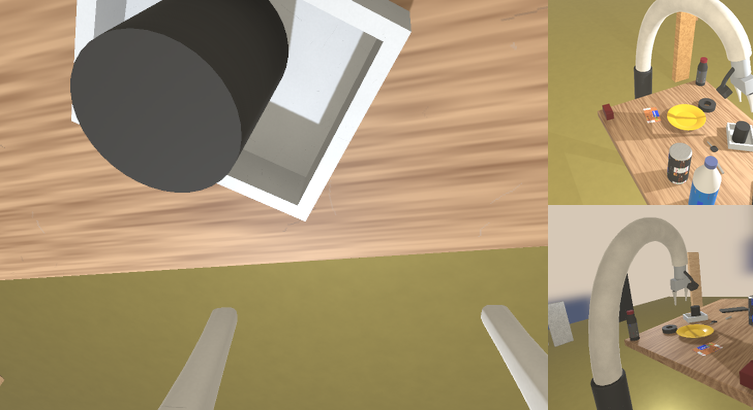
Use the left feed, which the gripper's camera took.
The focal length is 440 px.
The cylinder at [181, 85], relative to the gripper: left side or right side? left
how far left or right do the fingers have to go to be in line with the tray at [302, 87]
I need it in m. 0.018 m left
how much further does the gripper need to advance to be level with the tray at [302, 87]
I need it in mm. ~88 mm
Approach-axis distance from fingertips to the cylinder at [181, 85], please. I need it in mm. ~18 mm
